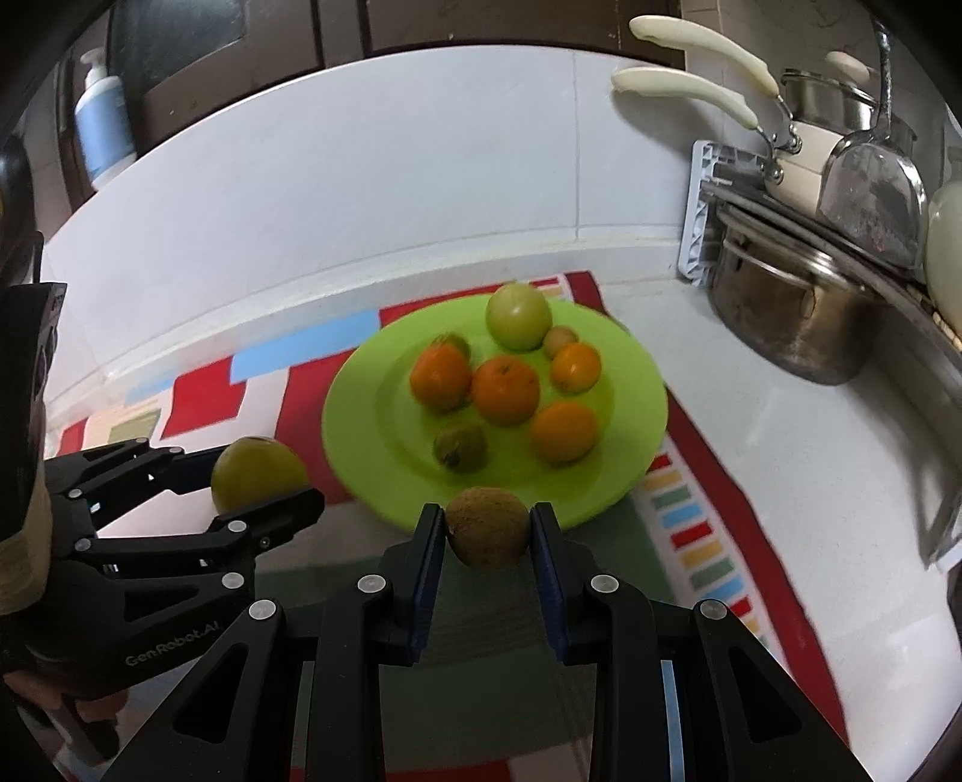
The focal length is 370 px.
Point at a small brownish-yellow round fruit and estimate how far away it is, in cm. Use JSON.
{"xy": [489, 525], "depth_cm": 10.5}
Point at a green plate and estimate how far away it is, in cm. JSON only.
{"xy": [379, 435], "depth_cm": 21.9}
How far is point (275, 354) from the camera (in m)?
0.302
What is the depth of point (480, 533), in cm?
10.4
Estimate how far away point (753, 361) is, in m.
0.261
